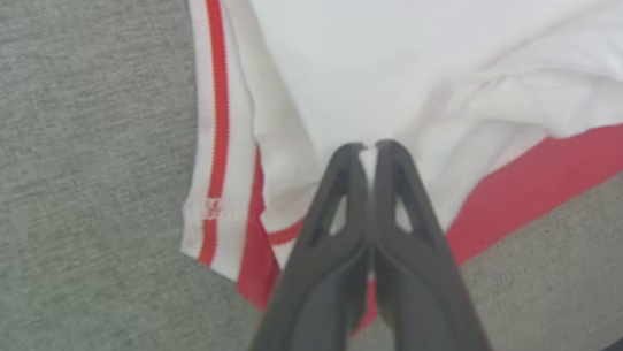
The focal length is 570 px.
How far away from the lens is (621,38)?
14.2 centimetres

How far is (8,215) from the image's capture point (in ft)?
0.490

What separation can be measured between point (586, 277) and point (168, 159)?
5.85 inches

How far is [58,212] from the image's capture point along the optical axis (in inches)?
5.97

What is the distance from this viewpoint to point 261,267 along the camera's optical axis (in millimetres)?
150

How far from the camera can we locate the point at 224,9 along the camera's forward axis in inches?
6.11

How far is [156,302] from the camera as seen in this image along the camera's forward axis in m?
0.159

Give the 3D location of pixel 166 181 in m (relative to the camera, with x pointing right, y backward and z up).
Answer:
(-0.038, -0.158, -0.001)

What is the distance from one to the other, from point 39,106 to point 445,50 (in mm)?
104

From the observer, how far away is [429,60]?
0.463 feet

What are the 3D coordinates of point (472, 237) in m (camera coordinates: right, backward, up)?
(0.051, -0.176, -0.020)

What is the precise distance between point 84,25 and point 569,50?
12.8 centimetres

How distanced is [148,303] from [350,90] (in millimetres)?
77

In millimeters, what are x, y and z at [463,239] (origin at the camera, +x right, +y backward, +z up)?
(48, -174, -20)

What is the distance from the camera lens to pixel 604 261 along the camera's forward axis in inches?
7.80

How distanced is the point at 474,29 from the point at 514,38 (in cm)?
1.1

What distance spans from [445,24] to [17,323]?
5.13 inches

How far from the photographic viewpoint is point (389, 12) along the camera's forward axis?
145 mm
